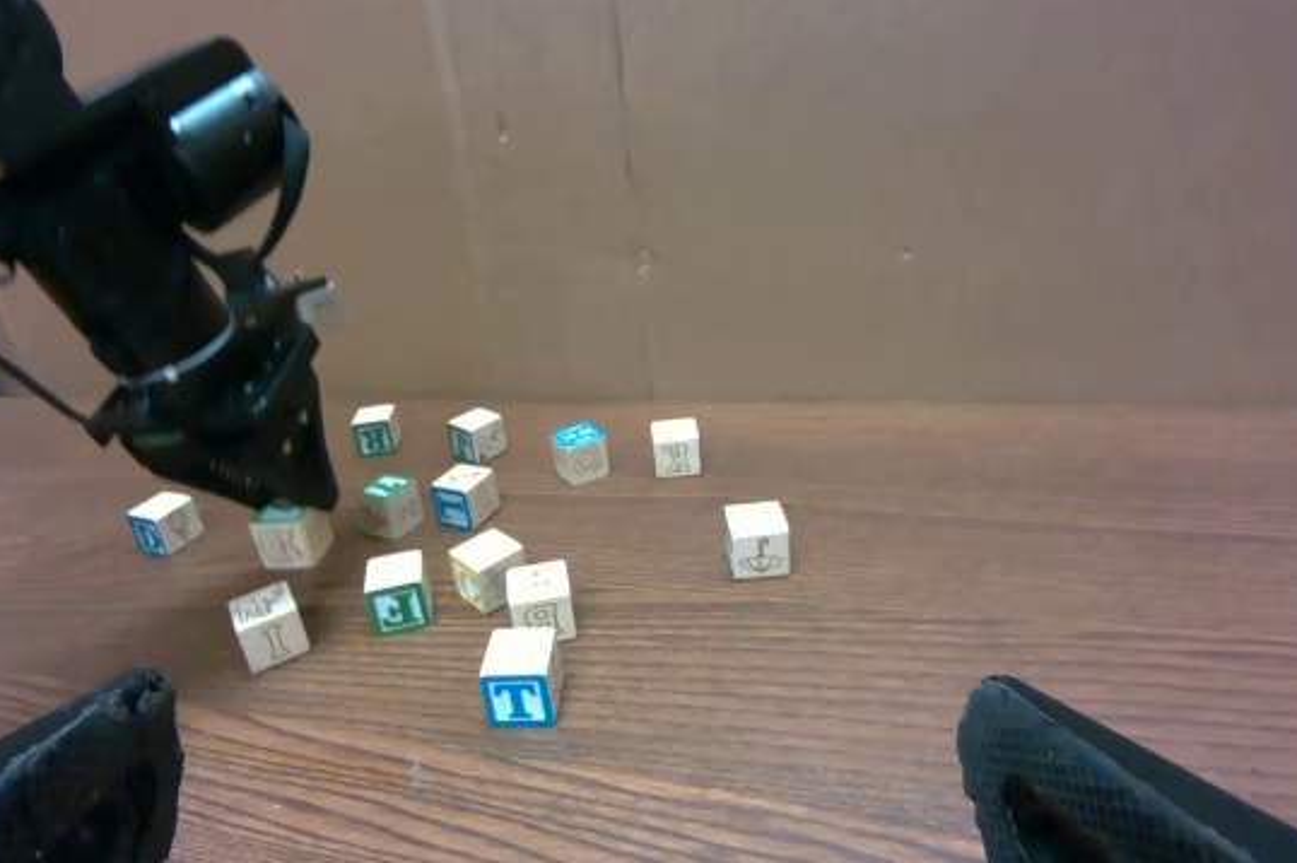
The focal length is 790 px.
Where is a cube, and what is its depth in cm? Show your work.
Position in the image: (517, 673)
Edges: (520, 630), (520, 726)
Size in pixels = 726 - 630 = 96 px
Physical size ~ 4.1 cm
Distance from the camera = focal length * physical size / size in pixels = 790 * 4.1 / 96 = 33.7 cm
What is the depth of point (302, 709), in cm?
36.8
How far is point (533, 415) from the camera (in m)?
0.643
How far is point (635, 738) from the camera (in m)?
0.330
